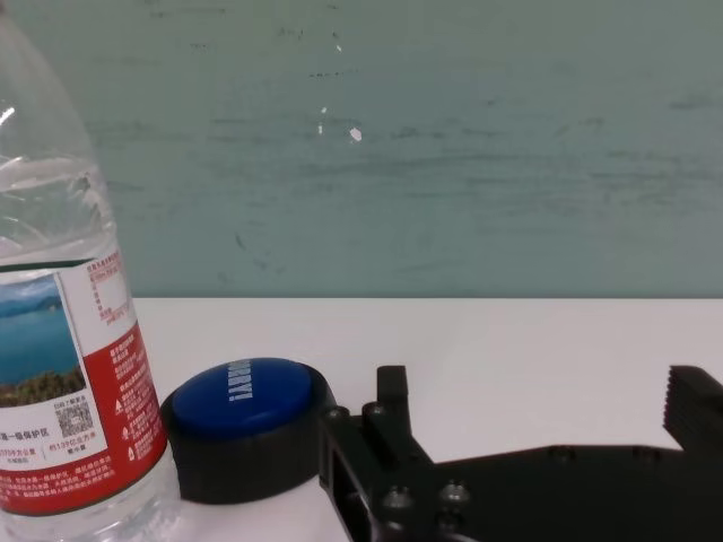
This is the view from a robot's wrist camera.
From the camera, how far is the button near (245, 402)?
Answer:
29.9 centimeters
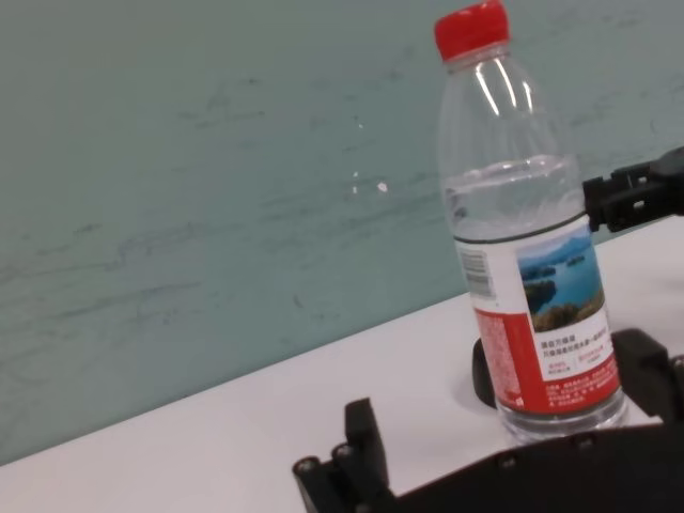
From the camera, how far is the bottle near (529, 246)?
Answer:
28.4 centimeters
